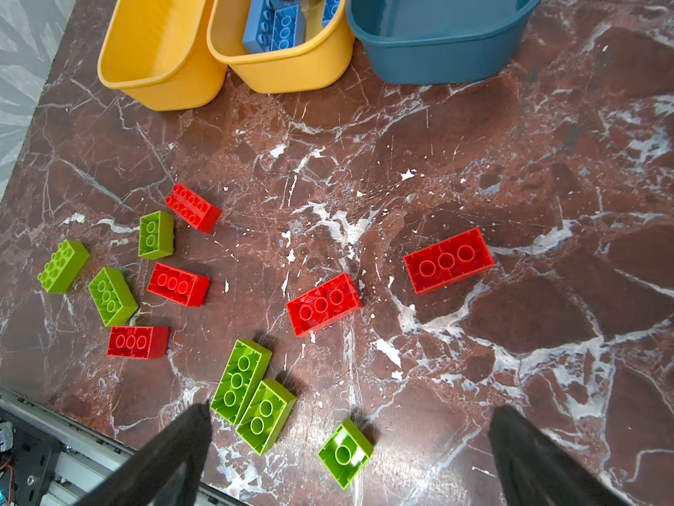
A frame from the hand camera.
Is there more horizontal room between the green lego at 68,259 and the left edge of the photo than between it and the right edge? No
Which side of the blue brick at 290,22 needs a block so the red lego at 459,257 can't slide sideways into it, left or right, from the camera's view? Right
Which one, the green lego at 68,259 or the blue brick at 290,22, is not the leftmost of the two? The blue brick
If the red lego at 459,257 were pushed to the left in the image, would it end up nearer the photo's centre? Yes
